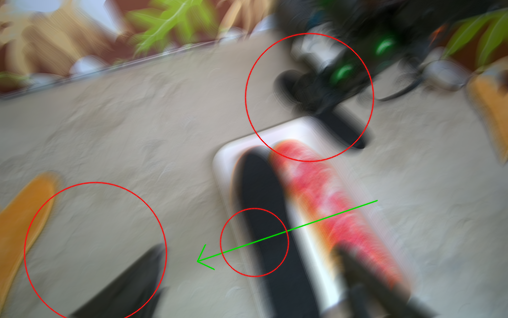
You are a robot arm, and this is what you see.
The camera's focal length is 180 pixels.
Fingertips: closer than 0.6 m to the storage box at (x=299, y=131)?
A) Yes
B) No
A) Yes
